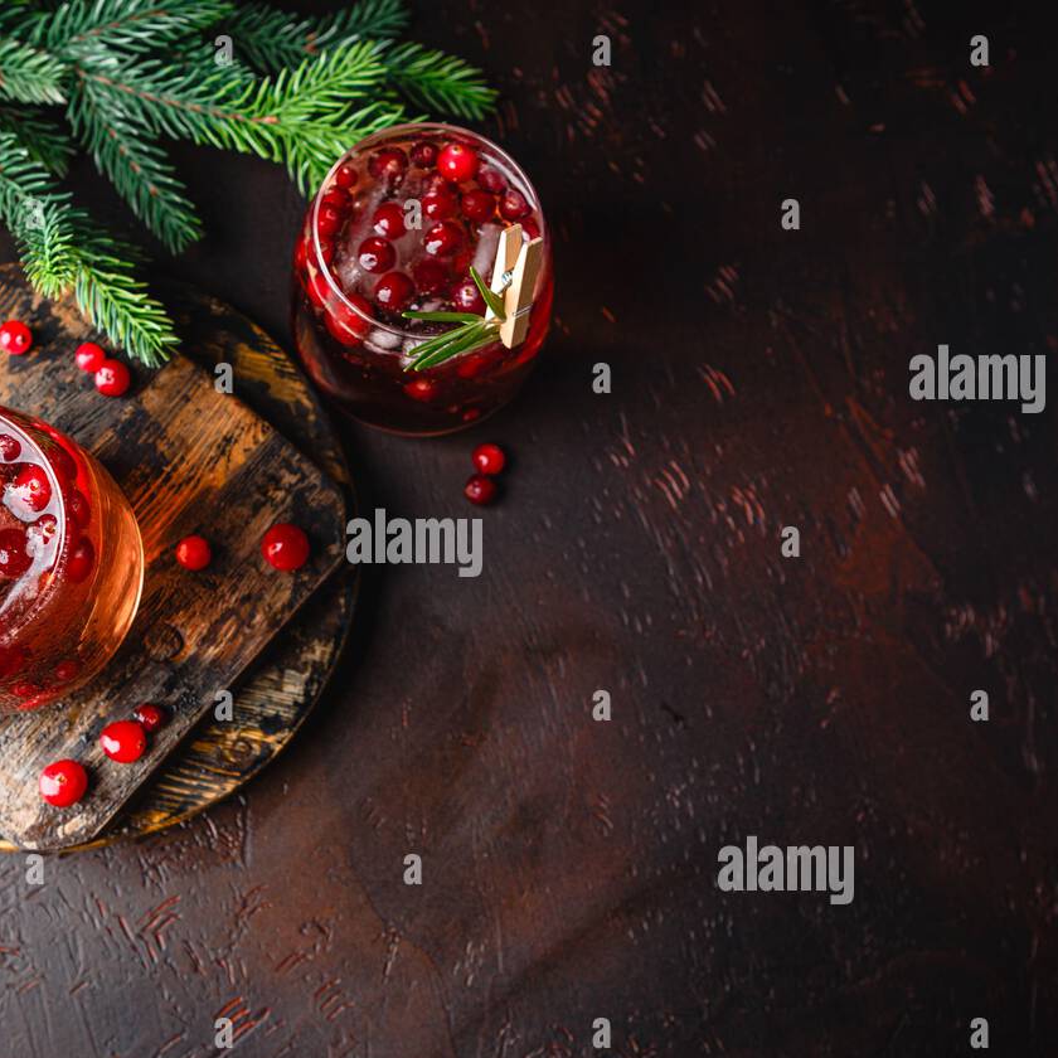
What's the z-distance of the wooden clothespin clip near (517, 281) from the camera (mm)?

Around 443 mm

Is the spot at pixel (814, 882) nearer to the camera than the glass rim near (59, 528), or the other way round?

The glass rim near (59, 528)

What depth would a depth sensor at the camera report for the spot at pixel (1035, 464) (mm)?

Around 538 mm

Depth reading at the round wooden board near (212, 739) (mm)?

Around 501 mm

What's the distance between the wooden clothespin clip near (517, 281) and the rustic wooden serving board near (179, 608) (mm)?

Around 141 mm

The rustic wooden serving board near (179, 608) — depth (mm)?

Around 492 mm

